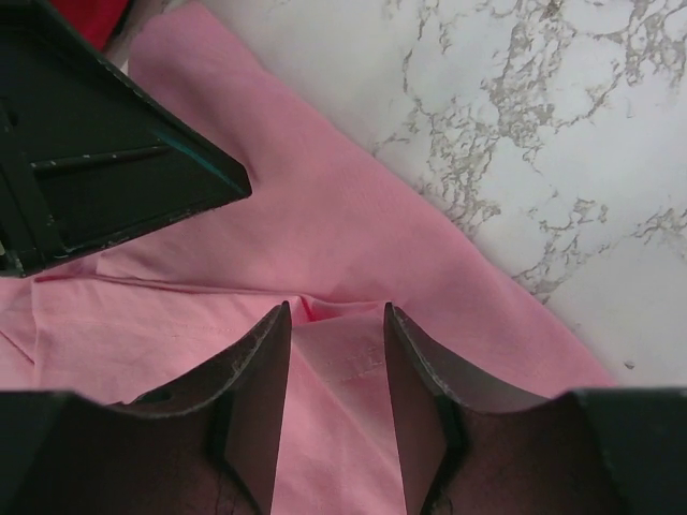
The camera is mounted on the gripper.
How much farther the surface at (105, 347) is than the surface at (604, 171) from the camera: 3.9 centimeters.
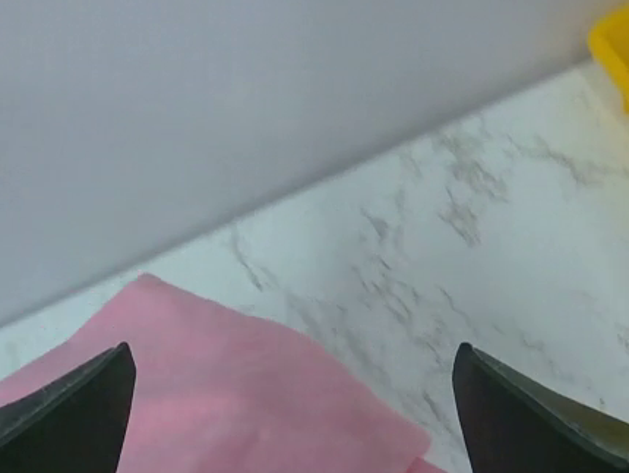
How much farther the surface at (498, 142) is than the surface at (8, 445) from the camera: 47.4 centimeters.
